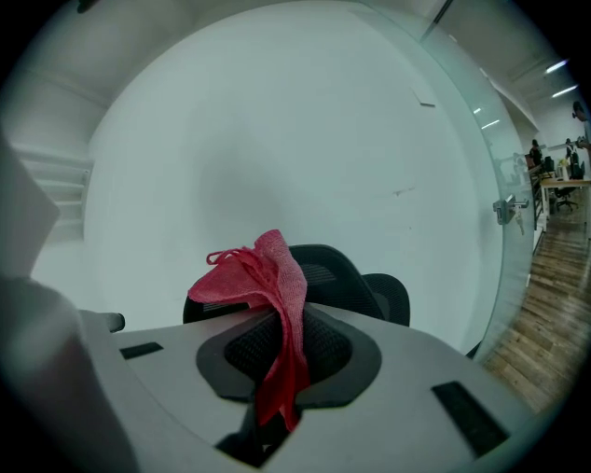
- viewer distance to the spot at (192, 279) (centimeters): 37.8
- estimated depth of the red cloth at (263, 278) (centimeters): 9.9
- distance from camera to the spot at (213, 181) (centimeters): 34.2
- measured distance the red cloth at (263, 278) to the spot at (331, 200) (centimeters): 28.0
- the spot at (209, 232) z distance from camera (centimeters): 35.8
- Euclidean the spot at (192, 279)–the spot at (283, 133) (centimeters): 50.4
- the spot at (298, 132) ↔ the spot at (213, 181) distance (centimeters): 26.4
